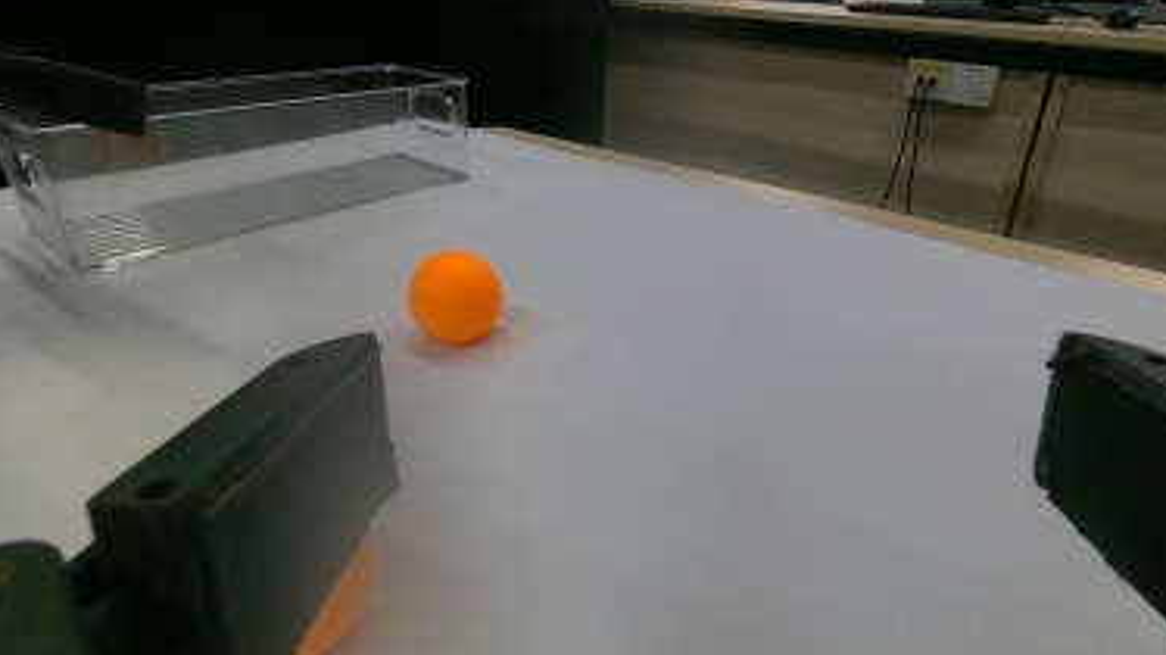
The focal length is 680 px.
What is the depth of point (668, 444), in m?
0.24
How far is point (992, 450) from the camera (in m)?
0.24
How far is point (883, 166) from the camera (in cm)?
154.3
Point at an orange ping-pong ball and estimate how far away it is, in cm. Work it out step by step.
Pixel: (456, 288)
Opposite edges: (409, 297), (503, 297)
Apparent size = 503 - 409 = 94 px
True size: about 3.8 cm
Distance from the camera = focal length * true size / apparent size = 680 * 3.8 / 94 = 27.5 cm
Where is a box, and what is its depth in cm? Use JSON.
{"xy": [263, 151], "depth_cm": 38.8}
